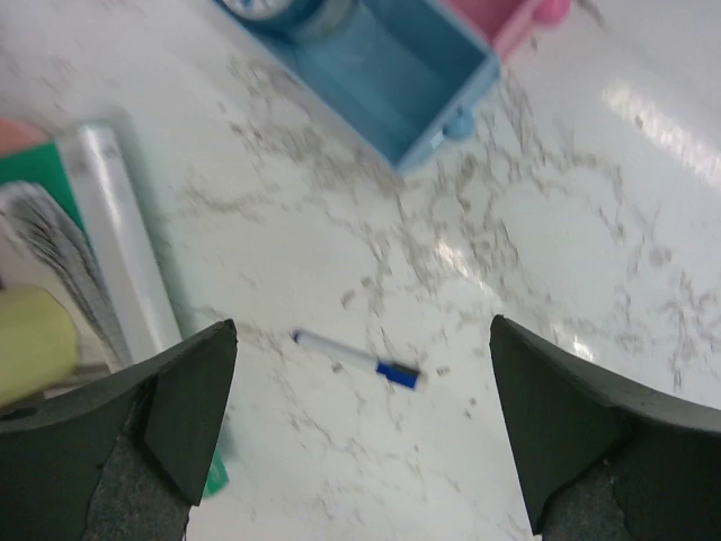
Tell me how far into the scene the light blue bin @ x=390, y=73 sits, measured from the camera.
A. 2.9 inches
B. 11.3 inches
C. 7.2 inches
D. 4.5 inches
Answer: B
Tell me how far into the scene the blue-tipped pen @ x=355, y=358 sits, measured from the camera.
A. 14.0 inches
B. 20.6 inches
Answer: A
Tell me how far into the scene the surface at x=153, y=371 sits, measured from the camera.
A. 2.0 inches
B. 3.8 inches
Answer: B
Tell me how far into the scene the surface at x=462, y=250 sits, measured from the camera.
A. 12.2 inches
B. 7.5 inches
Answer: A
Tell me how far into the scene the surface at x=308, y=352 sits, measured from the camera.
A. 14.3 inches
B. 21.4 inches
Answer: A
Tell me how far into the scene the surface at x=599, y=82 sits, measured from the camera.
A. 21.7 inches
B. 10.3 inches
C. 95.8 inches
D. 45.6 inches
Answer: B
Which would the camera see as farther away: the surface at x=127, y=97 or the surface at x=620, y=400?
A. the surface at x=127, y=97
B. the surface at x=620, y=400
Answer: A
